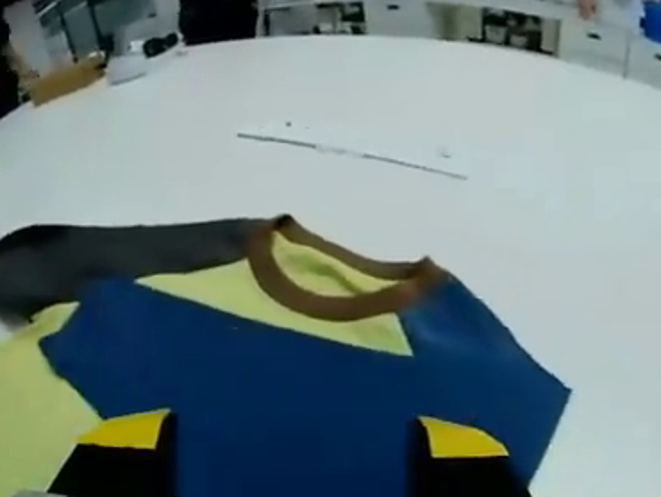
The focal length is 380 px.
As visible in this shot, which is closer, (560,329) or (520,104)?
(560,329)

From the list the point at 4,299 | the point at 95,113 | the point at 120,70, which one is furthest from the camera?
the point at 120,70

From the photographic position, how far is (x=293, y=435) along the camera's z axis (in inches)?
6.59

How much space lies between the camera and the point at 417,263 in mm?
248

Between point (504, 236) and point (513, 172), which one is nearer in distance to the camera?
point (504, 236)

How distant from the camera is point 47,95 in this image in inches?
39.92

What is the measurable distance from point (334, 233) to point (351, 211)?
3.0 cm

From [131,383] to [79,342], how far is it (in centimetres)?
6.2

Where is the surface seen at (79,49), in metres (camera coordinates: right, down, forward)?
(-3.334, -2.762, 3.802)

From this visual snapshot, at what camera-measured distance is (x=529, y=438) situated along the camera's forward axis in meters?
0.15

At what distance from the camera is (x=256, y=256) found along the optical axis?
0.884 ft

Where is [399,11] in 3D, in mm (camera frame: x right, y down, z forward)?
(442, -1377, 1891)

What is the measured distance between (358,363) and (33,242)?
0.35 meters

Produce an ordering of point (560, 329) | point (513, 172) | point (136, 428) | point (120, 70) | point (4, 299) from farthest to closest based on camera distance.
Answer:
point (120, 70) > point (513, 172) > point (4, 299) > point (560, 329) > point (136, 428)

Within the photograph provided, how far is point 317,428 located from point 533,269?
7.11 inches

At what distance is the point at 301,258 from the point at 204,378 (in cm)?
10.7

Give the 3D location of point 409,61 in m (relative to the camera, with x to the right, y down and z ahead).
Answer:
(0.159, -0.352, 0.649)

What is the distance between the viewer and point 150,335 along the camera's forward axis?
0.22m

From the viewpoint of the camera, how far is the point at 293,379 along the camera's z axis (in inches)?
7.56

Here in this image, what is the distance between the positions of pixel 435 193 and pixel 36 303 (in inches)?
13.91

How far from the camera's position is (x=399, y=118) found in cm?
44.2

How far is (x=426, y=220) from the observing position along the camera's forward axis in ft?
0.96

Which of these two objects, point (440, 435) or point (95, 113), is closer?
point (440, 435)
